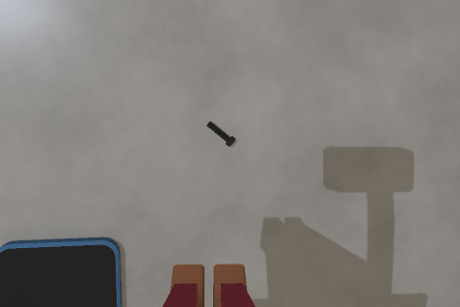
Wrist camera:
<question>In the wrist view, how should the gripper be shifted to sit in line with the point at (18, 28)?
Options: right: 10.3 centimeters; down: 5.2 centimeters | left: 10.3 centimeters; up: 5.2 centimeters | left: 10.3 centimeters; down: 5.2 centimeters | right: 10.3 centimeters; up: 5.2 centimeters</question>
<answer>left: 10.3 centimeters; up: 5.2 centimeters</answer>
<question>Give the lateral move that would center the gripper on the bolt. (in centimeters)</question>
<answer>Right: 0.7 centimeters</answer>
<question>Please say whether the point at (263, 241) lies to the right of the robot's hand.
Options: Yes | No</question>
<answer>Yes</answer>
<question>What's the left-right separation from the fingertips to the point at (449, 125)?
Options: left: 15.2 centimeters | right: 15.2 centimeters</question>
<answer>right: 15.2 centimeters</answer>
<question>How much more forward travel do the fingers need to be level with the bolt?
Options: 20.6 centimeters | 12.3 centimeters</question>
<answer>12.3 centimeters</answer>
